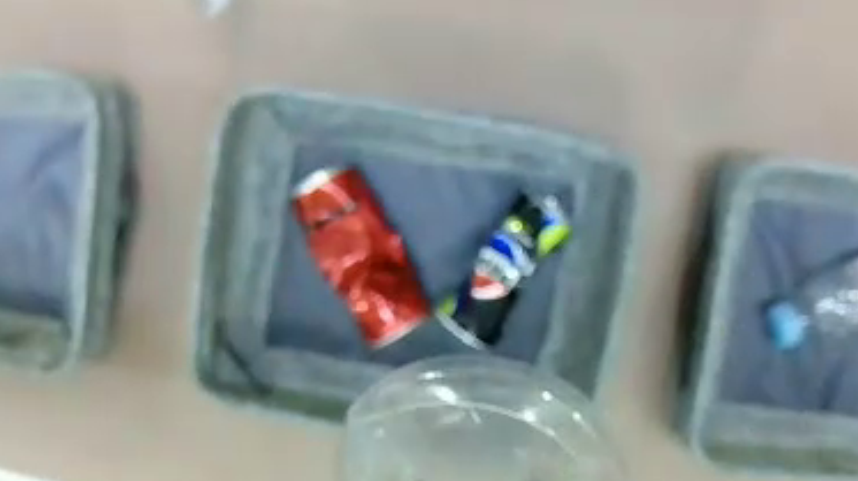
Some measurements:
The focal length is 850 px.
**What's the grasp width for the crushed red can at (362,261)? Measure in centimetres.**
5.9 centimetres

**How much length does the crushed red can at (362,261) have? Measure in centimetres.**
12.8 centimetres

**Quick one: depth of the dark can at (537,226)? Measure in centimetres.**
56.3 centimetres

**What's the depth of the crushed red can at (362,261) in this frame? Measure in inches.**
22.9 inches

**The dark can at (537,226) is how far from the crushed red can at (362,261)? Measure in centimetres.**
12.2 centimetres

